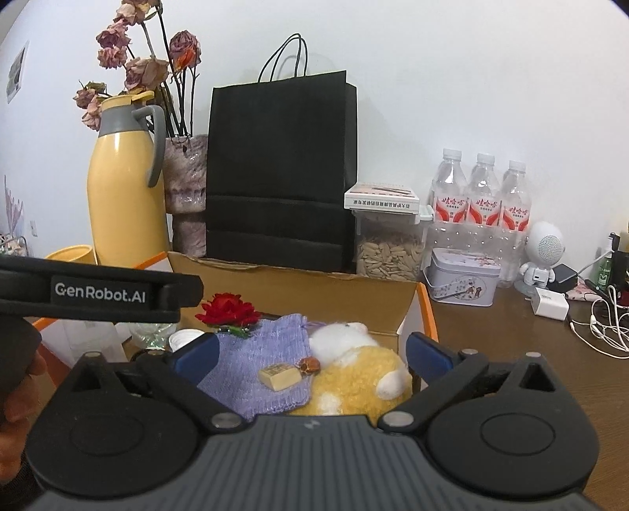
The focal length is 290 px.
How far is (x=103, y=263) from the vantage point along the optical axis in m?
0.383

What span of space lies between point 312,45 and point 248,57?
0.138 metres

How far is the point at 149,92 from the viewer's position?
1.107ft

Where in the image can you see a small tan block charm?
(281,375)

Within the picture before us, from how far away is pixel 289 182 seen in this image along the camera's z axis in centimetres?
44.2

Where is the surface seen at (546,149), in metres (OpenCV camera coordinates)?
(0.432, -0.209, 0.386)

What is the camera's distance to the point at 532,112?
1.221ft

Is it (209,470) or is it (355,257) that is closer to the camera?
(209,470)

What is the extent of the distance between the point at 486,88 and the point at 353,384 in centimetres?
52.7

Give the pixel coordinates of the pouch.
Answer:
[263,366]

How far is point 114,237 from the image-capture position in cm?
37.5

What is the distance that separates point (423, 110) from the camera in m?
0.441

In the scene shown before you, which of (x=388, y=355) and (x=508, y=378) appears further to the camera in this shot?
(x=388, y=355)

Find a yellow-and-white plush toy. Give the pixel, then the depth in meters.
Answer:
(354, 374), 0.180 meters

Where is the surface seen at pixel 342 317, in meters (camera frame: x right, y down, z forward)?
(0.032, 0.062, 0.327)

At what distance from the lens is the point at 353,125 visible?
428mm

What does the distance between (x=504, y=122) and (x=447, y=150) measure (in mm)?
140

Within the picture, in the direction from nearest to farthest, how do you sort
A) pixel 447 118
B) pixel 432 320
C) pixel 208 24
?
pixel 432 320 → pixel 447 118 → pixel 208 24

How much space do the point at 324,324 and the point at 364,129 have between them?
14.82 inches

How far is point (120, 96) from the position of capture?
1.072 ft
